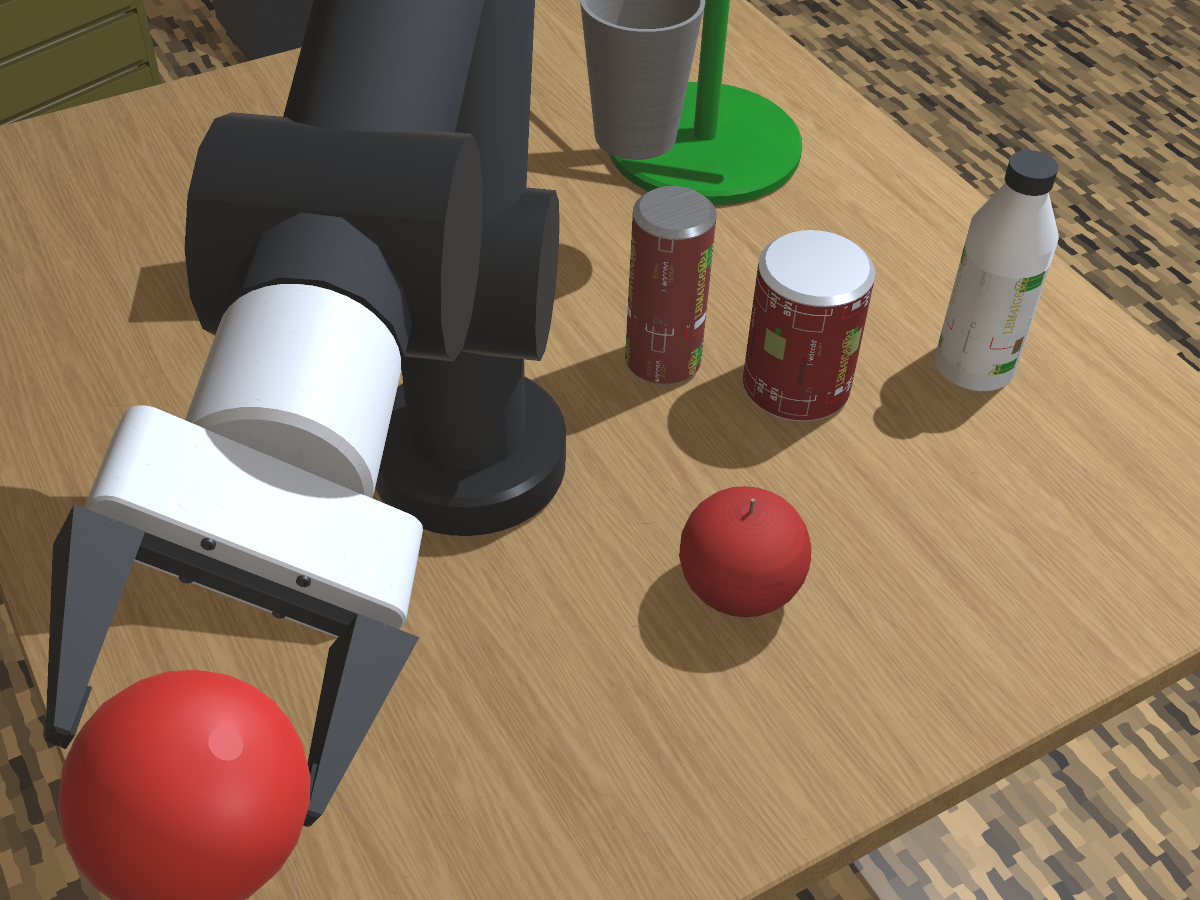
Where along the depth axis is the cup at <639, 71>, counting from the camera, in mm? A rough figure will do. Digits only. 934
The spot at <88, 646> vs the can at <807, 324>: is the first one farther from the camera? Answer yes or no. no
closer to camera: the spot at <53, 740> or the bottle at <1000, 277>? spot at <53, 740>
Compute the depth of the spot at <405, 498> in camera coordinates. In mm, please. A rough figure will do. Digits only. 879
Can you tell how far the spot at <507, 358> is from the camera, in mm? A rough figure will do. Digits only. 834
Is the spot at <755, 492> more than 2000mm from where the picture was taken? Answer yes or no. no
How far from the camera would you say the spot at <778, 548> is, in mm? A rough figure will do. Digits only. 811
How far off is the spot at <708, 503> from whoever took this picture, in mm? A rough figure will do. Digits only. 834
